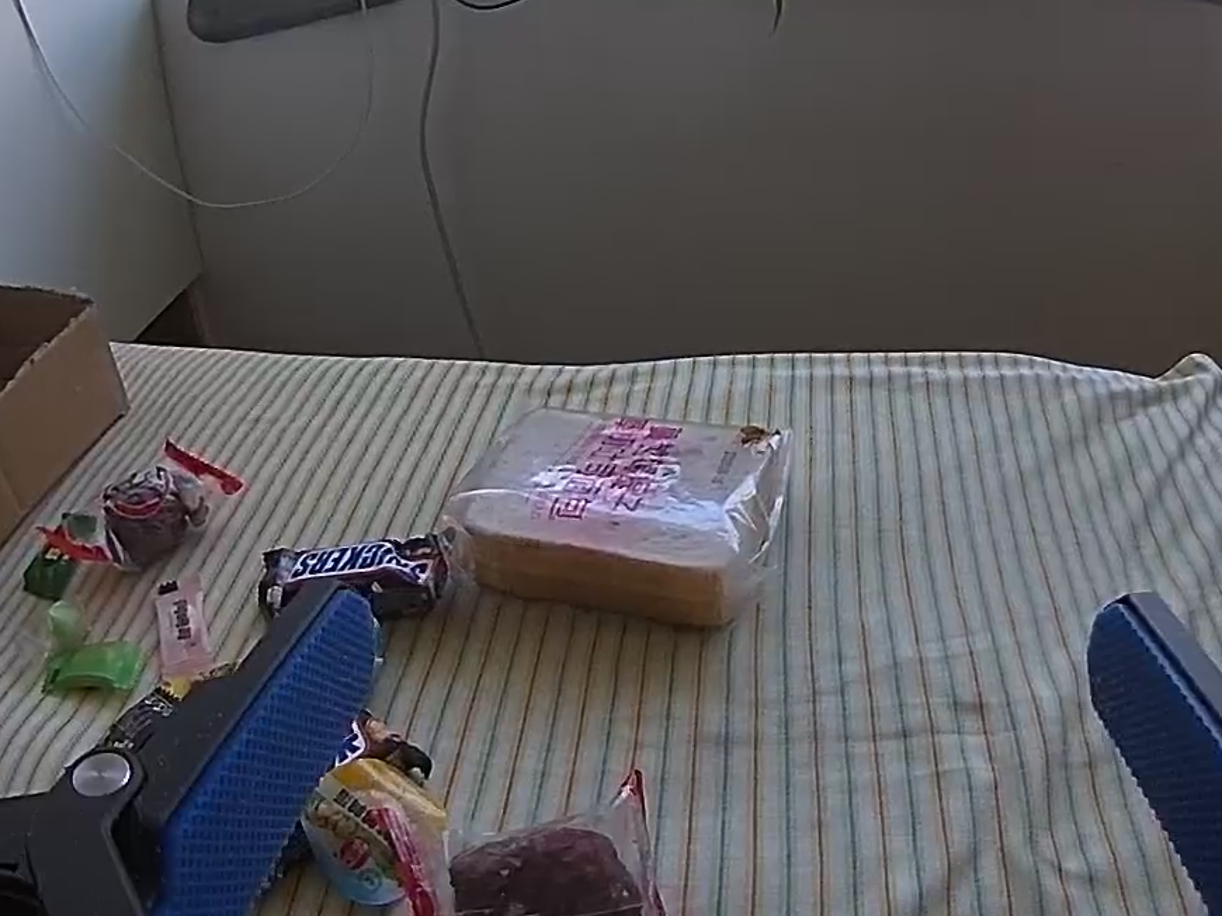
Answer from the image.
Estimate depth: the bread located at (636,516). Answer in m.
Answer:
0.274 meters
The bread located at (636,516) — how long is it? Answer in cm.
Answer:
11.1 centimeters
